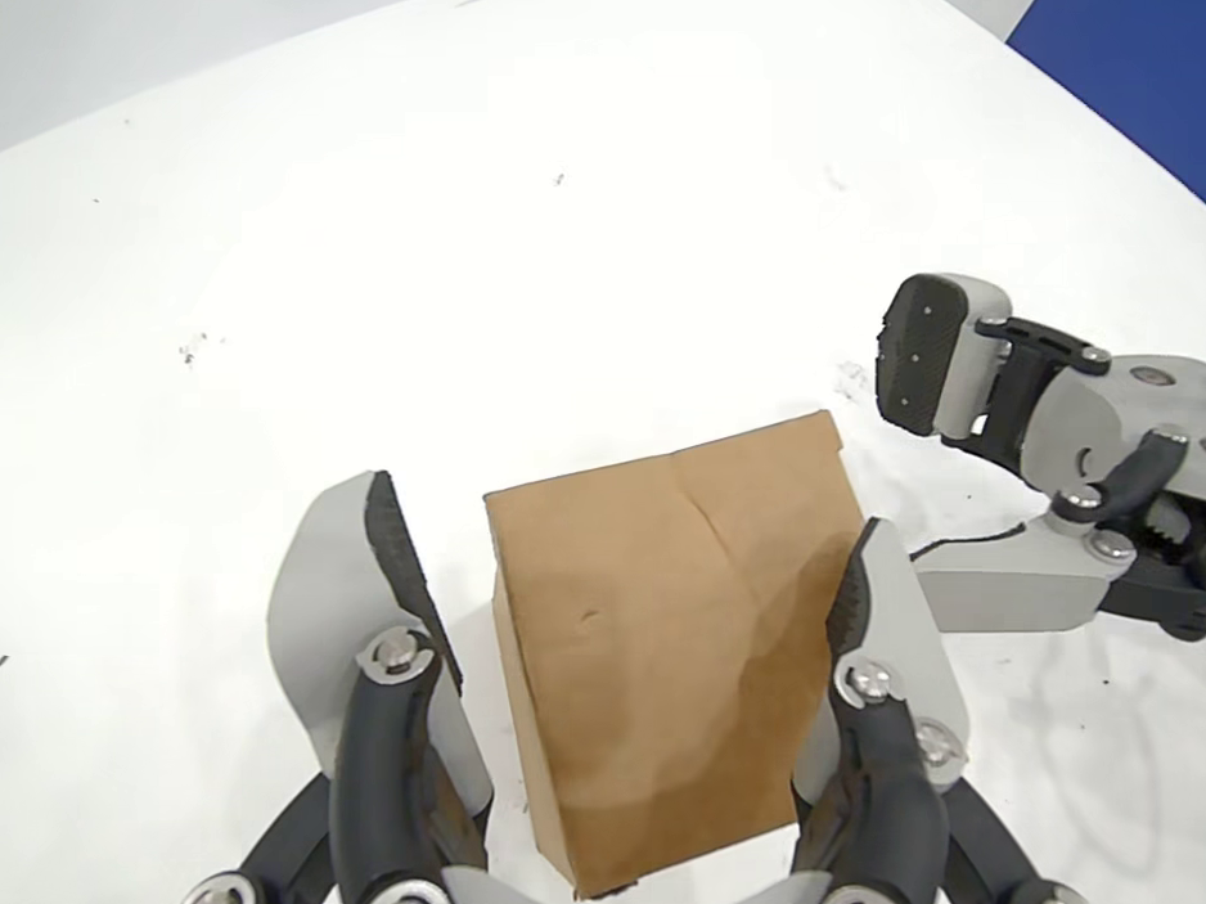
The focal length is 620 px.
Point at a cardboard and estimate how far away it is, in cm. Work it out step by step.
Pixel: (661, 598)
Opposite edges: (645, 459), (739, 840)
Size in the image = sqrt((739 - 645)**2 + (840 - 459)**2) = 392 px
Real size ~ 8.0 cm
Depth = focal length * real size / size in the image = 620 * 8.0 / 392 = 12.7 cm
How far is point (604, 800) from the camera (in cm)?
11.5
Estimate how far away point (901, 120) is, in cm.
37.9
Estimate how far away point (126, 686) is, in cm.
17.0
